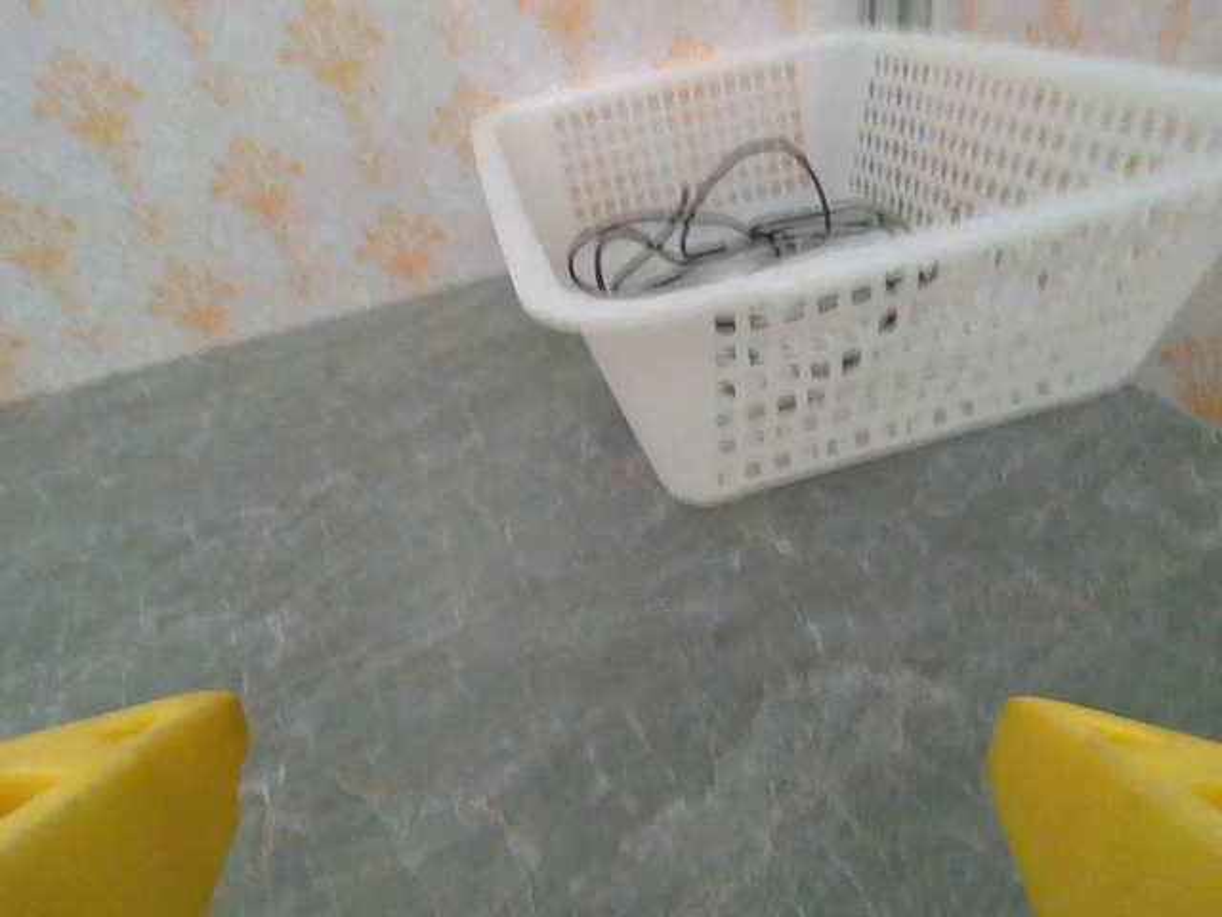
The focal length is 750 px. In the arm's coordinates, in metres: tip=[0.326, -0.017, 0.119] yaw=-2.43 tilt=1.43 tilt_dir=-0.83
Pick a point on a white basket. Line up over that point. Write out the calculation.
White basket: pixel (1058, 180)
Where the gripper would land: below the image
Gap right in the image ≈ 0.189 m
Gap up in the image ≈ 0.281 m
Image right, in the arm's axes = (cos(yaw), sin(yaw)) = (cos(-2.43), sin(-2.43)) = (-0.757, -0.653)
Image up, in the arm's axes = (-sin(yaw), cos(yaw)) = (0.653, -0.757)
Move = gap right × image right + gap up × image up = 0.189 × (-0.757, -0.653) + 0.281 × (0.653, -0.757) = (0.040, -0.336) m
Target = tip + move = (0.326, -0.017) + (0.040, -0.336) = (0.366, -0.353) m
Distance to move = √(0.040² + (-0.336)²) = 0.338 m
Lined up before the move (within 0.02 m)? 0.338 ≥ 0.02, so no
